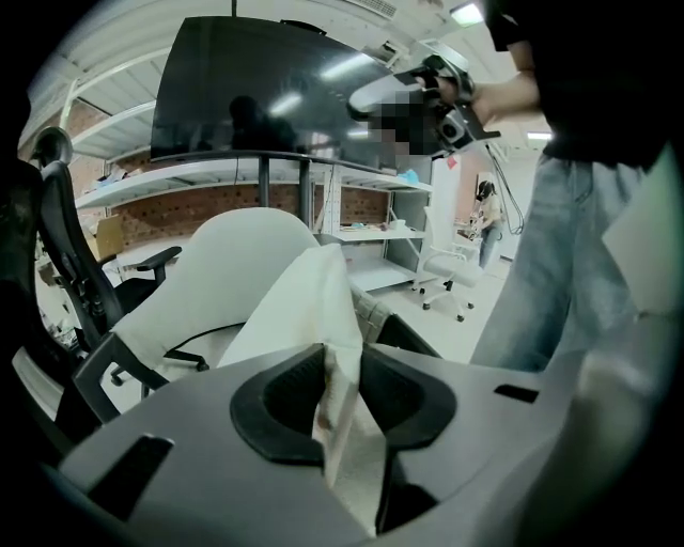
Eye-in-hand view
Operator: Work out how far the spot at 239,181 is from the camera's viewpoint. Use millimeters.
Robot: 1087 millimeters
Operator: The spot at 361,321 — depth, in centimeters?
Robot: 26.2 centimeters
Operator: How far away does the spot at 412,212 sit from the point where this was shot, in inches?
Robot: 61.2 inches
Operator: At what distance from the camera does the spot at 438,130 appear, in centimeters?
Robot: 13.9 centimeters
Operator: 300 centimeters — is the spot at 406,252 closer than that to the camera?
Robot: yes
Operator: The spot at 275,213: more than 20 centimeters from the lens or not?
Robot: yes
